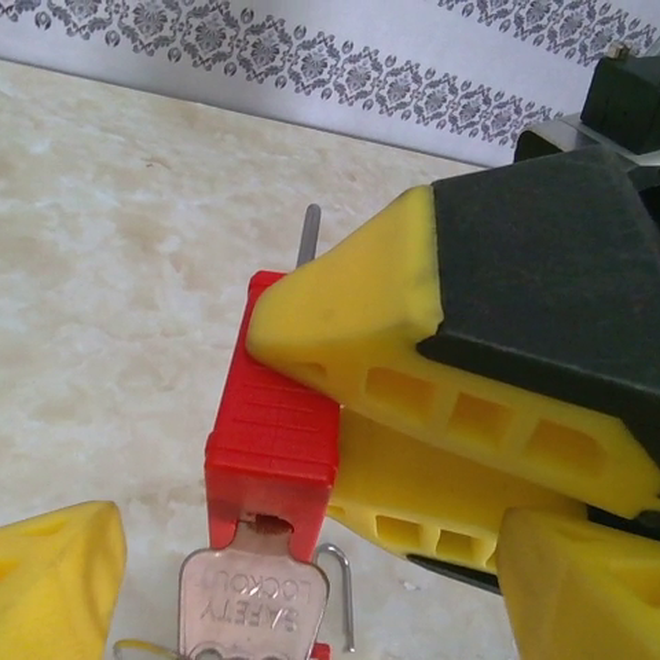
Operator: Tell me whether the silver key near (253, 604) is left or right of the end effector.
Robot: left
Operator: In the hand cam, gripper up or down to aim squarely at the silver key near (253, 604)?
Robot: down
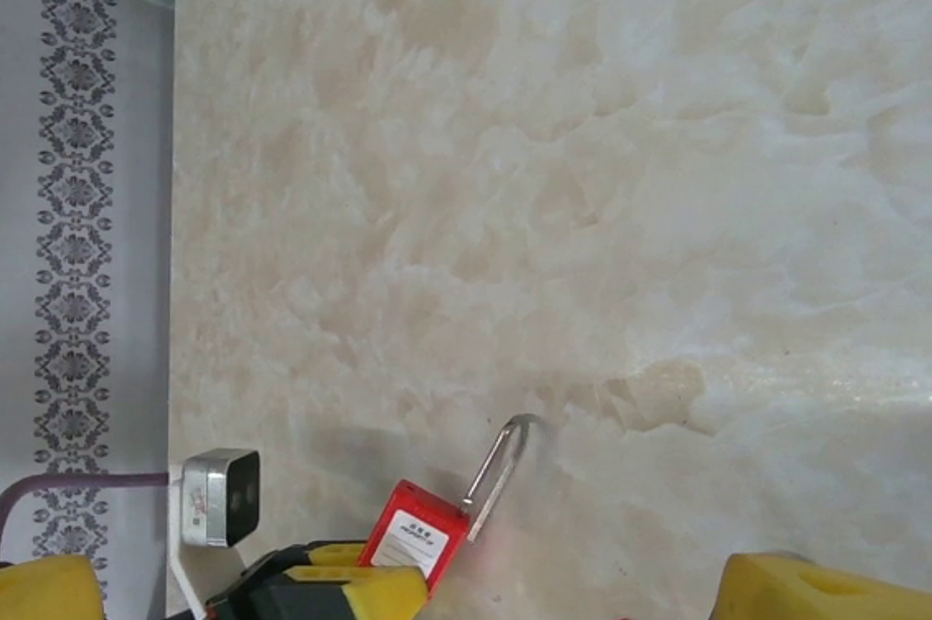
Operator: Tell me whether the padlock shackle near (520, 422) is left or right of the end effector.
Robot: right
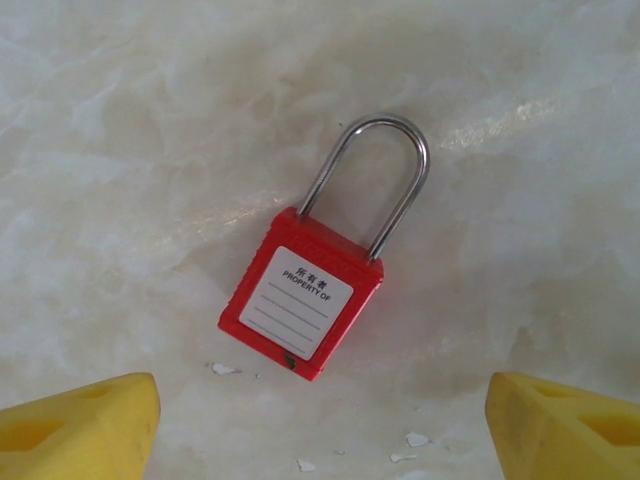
Operator: Tell me whether the shackle near (398, 122) is left or right of the end effector.
Robot: right
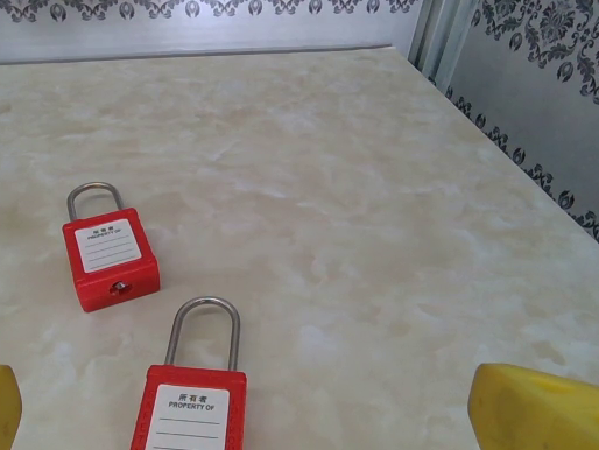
Operator: Tell me whether the white label near (185, 443) is left or right of the end effector.
Robot: left
